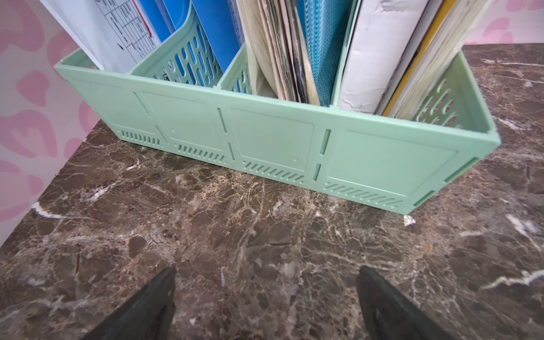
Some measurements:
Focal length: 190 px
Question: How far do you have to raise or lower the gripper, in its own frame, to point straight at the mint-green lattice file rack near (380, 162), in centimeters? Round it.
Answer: 3 up

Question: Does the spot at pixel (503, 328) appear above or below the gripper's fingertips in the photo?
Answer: below

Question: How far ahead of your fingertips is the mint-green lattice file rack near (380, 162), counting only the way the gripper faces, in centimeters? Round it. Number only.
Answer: 6

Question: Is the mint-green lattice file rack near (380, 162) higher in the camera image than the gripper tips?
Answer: yes

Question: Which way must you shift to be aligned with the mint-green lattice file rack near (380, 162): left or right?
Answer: right

